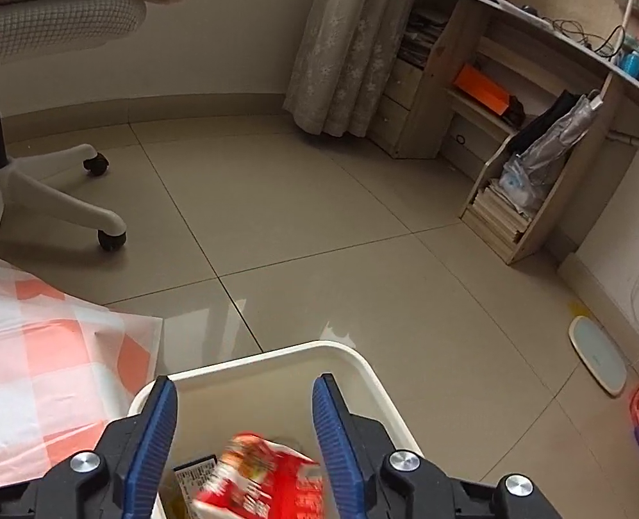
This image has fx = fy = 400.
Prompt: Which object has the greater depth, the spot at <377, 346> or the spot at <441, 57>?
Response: spot at <441, 57>

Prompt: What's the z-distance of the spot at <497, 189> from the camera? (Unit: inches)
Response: 46.4

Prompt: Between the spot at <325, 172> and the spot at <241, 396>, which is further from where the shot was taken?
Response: spot at <325, 172>

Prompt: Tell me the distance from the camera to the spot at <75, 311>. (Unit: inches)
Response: 12.9

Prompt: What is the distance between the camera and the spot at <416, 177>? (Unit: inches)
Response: 56.4

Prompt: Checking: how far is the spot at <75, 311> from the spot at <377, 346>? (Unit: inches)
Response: 22.6

